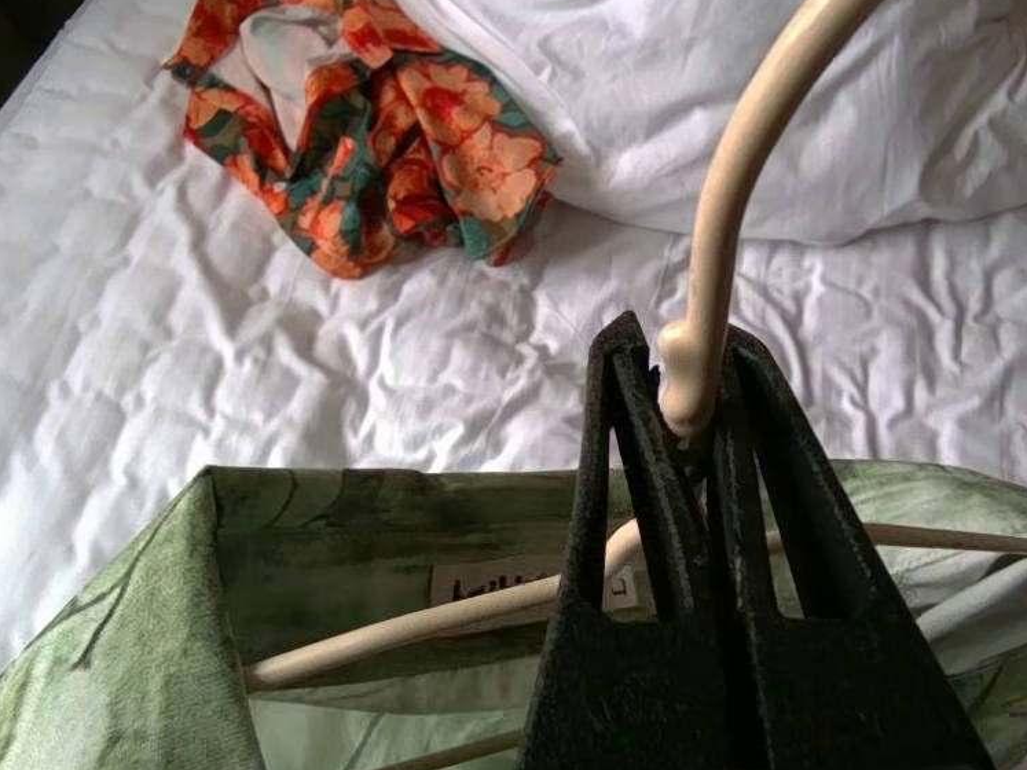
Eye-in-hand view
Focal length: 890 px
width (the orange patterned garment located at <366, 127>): 0.22 m
